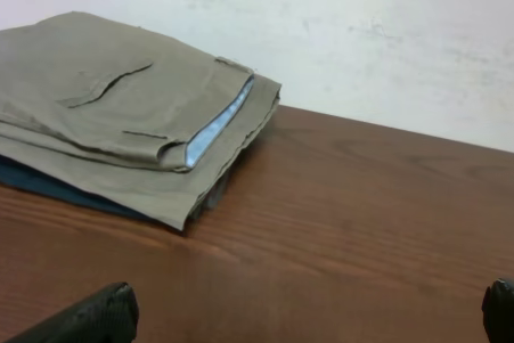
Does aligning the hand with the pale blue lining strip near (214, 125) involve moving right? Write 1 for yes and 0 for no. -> 0
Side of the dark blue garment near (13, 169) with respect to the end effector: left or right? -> left
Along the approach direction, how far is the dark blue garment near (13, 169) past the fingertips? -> about 215 mm
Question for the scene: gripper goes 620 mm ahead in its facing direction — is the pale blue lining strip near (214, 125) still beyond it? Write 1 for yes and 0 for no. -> 0
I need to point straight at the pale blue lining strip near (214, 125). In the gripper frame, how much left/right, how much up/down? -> left: 99 mm, then down: 55 mm
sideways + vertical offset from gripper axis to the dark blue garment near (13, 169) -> left: 260 mm, then down: 68 mm
